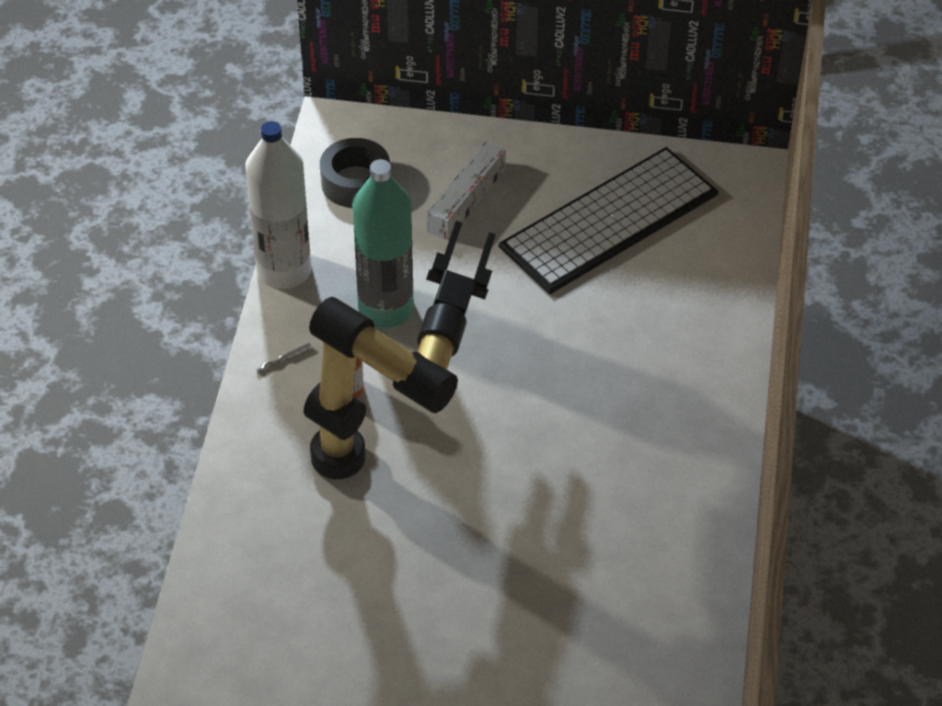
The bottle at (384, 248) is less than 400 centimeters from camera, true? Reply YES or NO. YES
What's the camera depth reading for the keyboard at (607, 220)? That's 351 centimeters.
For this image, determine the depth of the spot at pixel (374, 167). Looks like 317 centimeters.
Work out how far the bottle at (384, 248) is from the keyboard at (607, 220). The distance is about 44 centimeters.
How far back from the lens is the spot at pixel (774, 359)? It's about 323 centimeters away.
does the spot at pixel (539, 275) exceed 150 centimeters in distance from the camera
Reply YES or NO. YES
